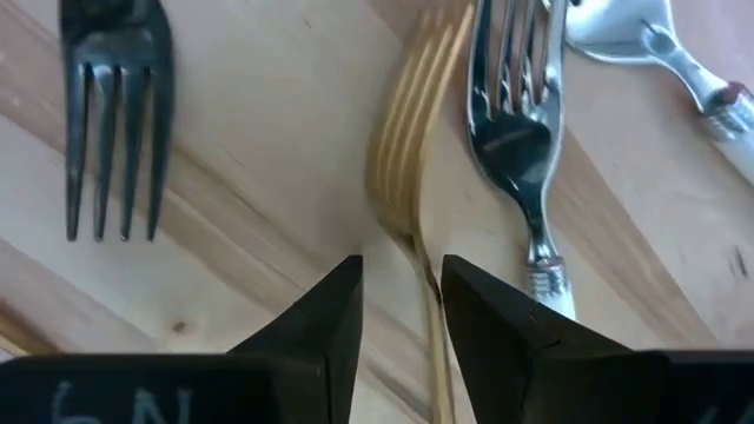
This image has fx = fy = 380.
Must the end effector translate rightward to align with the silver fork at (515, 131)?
yes
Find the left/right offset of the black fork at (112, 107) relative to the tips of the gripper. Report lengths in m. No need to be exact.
Looks like 0.08 metres to the left.
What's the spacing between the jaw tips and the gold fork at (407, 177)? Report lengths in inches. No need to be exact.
Estimated at 1 inch.
